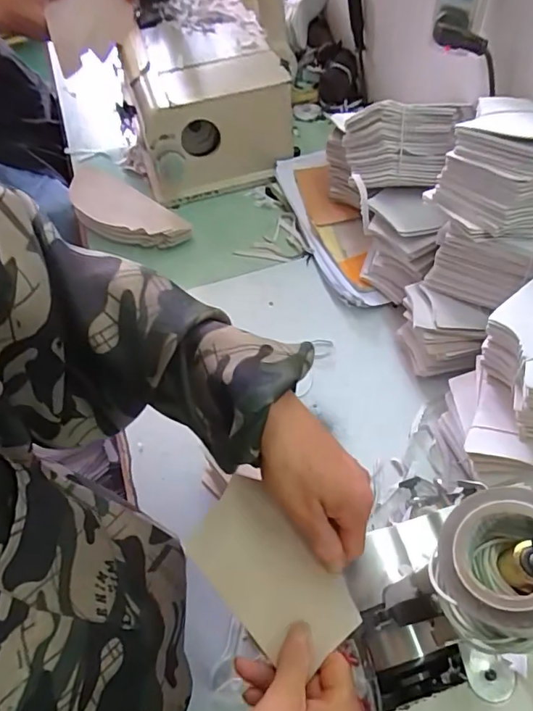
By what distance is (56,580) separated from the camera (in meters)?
0.305

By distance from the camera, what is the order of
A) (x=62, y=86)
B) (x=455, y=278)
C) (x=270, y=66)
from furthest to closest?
(x=62, y=86)
(x=270, y=66)
(x=455, y=278)

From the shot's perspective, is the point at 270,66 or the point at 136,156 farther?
the point at 136,156

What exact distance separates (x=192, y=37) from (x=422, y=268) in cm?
52.6

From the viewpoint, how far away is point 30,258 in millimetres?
313

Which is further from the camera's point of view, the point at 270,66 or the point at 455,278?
the point at 270,66

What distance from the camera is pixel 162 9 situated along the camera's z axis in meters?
0.848

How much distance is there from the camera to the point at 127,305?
0.340m

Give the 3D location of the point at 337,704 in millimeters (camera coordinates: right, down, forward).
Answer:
(45, 216, 270)

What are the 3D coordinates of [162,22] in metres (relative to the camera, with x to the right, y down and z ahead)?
(-0.153, -0.505, 0.847)

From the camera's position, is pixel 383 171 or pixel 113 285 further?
pixel 383 171

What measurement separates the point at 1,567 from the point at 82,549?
0.290 ft

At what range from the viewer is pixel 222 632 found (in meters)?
0.464

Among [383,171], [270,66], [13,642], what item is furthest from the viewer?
[270,66]

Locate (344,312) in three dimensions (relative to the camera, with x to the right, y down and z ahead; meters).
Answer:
(0.112, -0.051, 0.668)

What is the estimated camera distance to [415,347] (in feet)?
1.980

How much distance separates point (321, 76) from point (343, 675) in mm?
957

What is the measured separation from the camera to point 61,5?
83.0 centimetres

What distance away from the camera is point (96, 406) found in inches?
15.98

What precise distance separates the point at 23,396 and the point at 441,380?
455mm

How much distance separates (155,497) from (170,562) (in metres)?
0.138

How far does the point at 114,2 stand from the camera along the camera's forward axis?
0.860m

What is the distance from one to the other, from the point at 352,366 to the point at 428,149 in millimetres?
274
